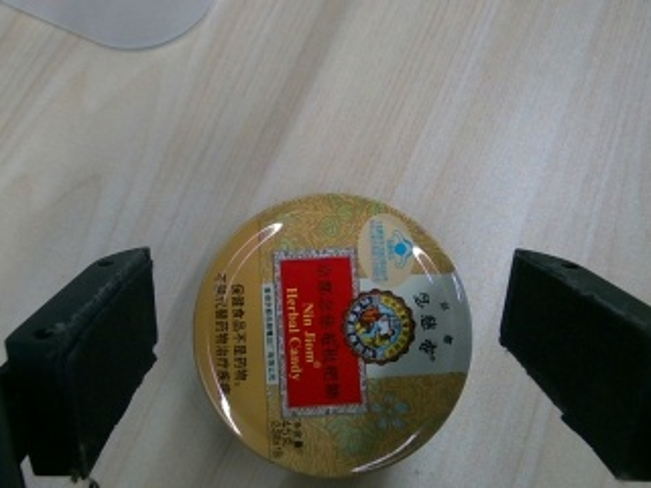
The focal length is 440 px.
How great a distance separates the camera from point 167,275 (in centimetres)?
13.3

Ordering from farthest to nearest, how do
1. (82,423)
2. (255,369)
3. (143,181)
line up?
(143,181) > (255,369) > (82,423)

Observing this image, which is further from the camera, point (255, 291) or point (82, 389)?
point (255, 291)

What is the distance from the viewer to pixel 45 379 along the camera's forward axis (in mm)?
60

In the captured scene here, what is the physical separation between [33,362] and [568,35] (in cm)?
18.3

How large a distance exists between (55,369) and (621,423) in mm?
85

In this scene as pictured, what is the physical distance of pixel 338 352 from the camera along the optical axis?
0.110m

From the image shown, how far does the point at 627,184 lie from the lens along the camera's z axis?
0.495 ft

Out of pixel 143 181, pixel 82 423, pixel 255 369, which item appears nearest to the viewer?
pixel 82 423

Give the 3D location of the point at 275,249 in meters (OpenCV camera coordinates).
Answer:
(-0.013, 0.001, 0.113)

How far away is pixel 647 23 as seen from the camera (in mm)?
162

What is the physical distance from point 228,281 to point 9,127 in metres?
0.096

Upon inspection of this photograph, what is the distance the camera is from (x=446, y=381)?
11.1 cm

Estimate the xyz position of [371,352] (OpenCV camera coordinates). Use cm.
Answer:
(1.1, 2.7, 11.1)

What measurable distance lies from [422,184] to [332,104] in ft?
0.129

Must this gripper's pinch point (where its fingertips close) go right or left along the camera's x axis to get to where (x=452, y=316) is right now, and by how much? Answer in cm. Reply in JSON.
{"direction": "right", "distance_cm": 3.1}

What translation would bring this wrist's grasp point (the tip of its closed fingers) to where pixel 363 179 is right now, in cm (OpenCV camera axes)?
(1.1, -2.8, 3.0)

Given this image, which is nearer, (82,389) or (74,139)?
(82,389)

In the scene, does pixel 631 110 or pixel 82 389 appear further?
pixel 631 110

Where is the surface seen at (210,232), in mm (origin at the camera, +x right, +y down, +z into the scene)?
(-36, -3, 136)

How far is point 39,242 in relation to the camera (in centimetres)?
13.1

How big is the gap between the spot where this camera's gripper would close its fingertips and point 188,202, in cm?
5.4

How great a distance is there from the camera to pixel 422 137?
0.485 ft

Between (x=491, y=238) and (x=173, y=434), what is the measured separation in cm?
11.3

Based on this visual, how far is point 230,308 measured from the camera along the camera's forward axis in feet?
0.359

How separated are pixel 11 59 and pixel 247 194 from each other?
0.307ft

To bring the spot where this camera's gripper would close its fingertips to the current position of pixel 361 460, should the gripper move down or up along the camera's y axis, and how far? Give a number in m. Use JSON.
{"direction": "down", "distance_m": 0.044}
